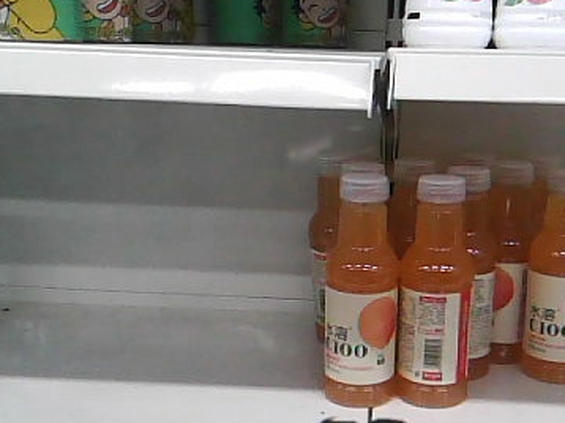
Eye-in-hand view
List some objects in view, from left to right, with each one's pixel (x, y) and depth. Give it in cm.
1. orange juice bottle: [362, 288], 63.6 cm
2. orange juice bottle: [406, 171], 70.4 cm
3. orange juice bottle: [437, 270], 63.6 cm
4. orange juice bottle: [480, 243], 68.4 cm
5. orange juice bottle: [512, 180], 73.2 cm

